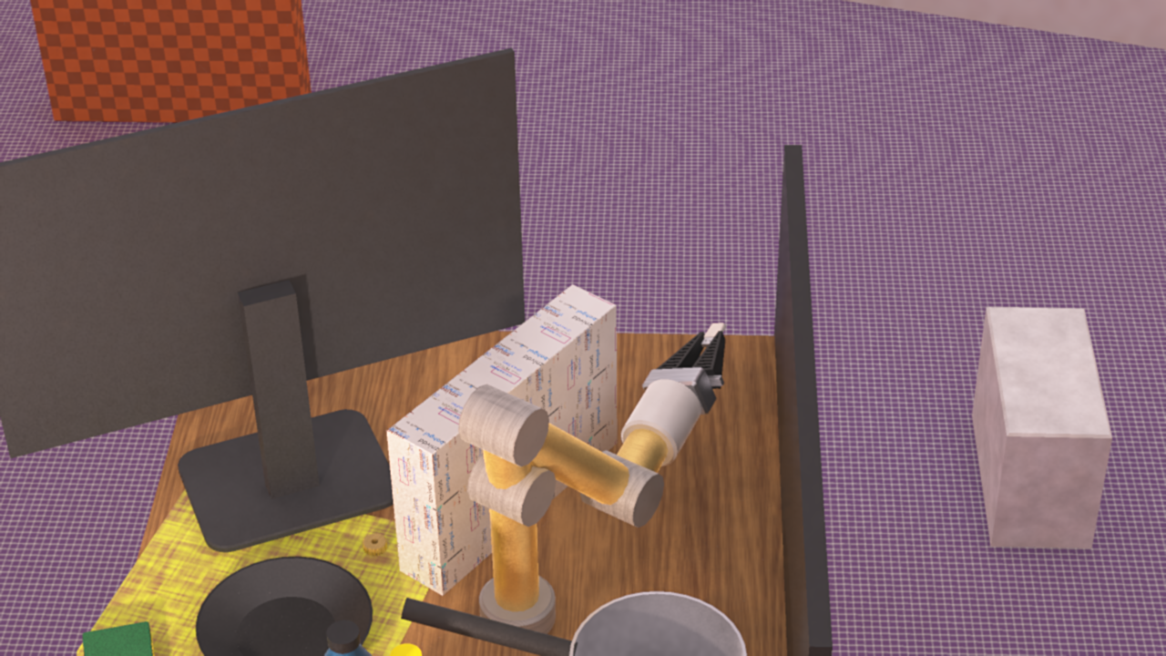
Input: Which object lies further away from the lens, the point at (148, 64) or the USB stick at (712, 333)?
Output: the point at (148, 64)
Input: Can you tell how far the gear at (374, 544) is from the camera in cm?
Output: ~233 cm
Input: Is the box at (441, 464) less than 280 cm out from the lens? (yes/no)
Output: yes
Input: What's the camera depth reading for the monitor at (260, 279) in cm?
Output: ~224 cm
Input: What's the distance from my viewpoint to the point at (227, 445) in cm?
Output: ~245 cm
